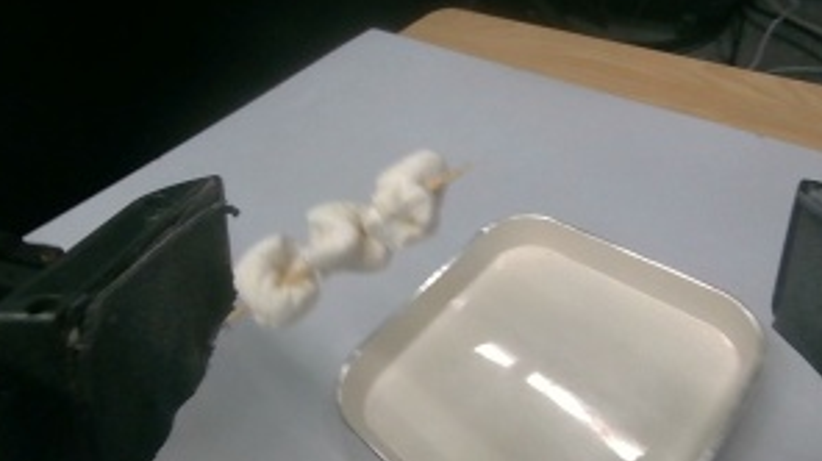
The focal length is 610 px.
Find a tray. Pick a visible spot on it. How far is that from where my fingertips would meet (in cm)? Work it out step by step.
Where the fingertips would meet: pixel (488, 207), depth ≈ 11.2 cm
Tray: pixel (545, 387), depth ≈ 27.3 cm
Forward = object depth − fingertip depth = 27.3 − 11.2 = 16.1 cm
Right of the fingertips ≈ 3.9 cm
Down from the fingertips ≈ 9.1 cm
Distance = √(forward² + right² + down²) = √(16.1² + 3.9² + 9.1²) = 18.9 cm
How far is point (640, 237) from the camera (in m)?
0.330
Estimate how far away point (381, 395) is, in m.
0.289
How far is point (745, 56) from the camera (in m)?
1.524
